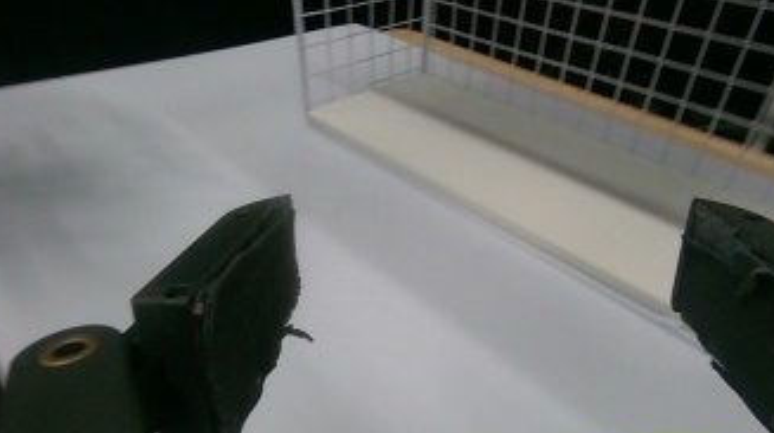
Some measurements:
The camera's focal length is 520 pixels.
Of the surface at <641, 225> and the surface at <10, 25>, the surface at <10, 25> is higher.
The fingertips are 145 millimetres off the tabletop.
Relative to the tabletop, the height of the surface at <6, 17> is 53 millimetres.
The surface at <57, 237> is 0 millimetres above the tabletop.
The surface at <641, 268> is 15 millimetres above the tabletop.
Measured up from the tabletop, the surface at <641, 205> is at 16 millimetres.
